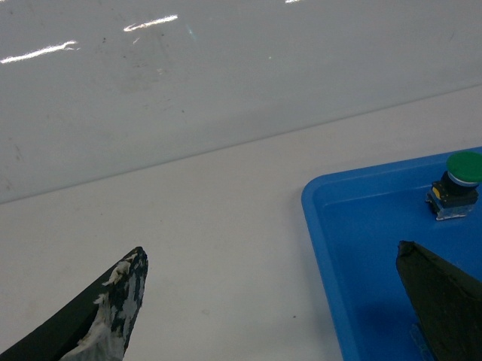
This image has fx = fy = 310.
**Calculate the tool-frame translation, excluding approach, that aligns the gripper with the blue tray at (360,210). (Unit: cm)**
You'd move 12.6 cm right and 13.6 cm down.

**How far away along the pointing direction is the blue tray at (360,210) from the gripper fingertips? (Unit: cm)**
The blue tray at (360,210) is 22.2 cm ahead.

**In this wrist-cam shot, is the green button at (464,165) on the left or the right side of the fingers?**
Right.

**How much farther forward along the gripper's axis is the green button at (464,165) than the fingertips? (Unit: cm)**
Looks like 18.3 cm.

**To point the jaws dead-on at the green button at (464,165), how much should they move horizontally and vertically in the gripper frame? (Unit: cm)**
It's 19.8 cm right and 5.6 cm down.

